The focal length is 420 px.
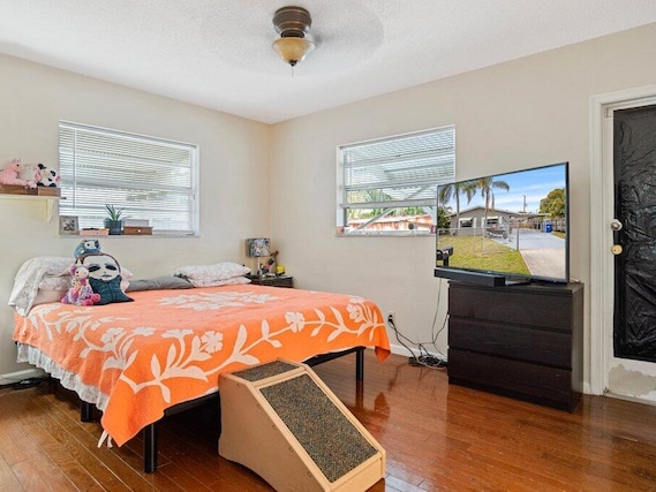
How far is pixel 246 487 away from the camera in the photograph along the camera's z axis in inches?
70.9

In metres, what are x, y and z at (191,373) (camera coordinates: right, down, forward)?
(-0.64, 0.60, 1.95)

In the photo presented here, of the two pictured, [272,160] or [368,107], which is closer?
[368,107]

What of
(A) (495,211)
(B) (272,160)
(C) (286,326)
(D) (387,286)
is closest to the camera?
(C) (286,326)

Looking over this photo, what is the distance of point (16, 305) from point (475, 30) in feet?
12.0

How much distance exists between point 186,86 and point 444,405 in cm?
336

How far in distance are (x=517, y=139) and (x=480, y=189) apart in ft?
1.84

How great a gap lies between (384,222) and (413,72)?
4.62 feet

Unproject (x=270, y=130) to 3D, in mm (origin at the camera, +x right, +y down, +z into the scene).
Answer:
(-700, -1394, 5075)

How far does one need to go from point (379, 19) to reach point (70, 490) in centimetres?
296

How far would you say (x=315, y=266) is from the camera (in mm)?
4627

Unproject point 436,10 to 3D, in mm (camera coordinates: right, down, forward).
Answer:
(652, -1417, 2552)

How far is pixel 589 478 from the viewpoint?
1886mm

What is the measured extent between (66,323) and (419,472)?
80.4 inches

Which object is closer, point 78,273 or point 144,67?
point 78,273

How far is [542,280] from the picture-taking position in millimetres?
2790

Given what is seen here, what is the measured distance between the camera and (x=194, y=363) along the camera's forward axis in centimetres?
197

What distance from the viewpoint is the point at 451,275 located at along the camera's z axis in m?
3.11

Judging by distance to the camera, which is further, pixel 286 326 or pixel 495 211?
pixel 495 211

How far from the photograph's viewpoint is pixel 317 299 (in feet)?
10.0

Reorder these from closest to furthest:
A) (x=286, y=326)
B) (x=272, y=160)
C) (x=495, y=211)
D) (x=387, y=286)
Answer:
(x=286, y=326) → (x=495, y=211) → (x=387, y=286) → (x=272, y=160)

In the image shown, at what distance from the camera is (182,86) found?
3771 mm

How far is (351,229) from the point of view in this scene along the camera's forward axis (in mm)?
4445
